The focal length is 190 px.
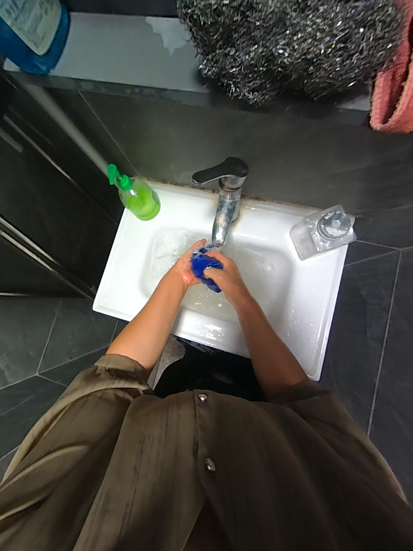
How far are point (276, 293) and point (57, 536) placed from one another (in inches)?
19.24

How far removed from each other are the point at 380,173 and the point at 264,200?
0.225 metres

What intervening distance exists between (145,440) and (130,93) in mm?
360

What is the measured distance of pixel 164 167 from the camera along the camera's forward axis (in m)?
0.457

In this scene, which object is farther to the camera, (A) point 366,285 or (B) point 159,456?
(A) point 366,285

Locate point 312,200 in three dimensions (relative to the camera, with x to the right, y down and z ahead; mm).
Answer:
(243, -172, 426)

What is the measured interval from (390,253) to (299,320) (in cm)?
40.7

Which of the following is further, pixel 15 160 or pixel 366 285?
pixel 366 285

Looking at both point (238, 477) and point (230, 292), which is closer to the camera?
point (238, 477)

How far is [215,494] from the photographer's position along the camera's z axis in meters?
0.170

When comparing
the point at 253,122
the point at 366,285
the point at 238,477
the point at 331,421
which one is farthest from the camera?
the point at 366,285

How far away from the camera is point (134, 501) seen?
0.485ft

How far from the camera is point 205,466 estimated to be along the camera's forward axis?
18.6 centimetres

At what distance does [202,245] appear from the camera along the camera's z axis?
45.1cm

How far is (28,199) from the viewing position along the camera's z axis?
18.75 inches

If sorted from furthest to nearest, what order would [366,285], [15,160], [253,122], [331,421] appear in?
[366,285] → [15,160] → [253,122] → [331,421]

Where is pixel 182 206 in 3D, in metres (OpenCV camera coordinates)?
(-0.068, -0.195, 0.526)

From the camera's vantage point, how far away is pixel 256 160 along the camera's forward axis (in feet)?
1.189

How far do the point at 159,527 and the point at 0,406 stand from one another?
0.610m

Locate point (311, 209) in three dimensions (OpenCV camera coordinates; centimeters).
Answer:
(26.0, -16.4, 46.0)

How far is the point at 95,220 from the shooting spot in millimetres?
663

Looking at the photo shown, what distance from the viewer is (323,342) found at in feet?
1.428

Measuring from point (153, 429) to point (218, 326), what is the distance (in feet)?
0.981
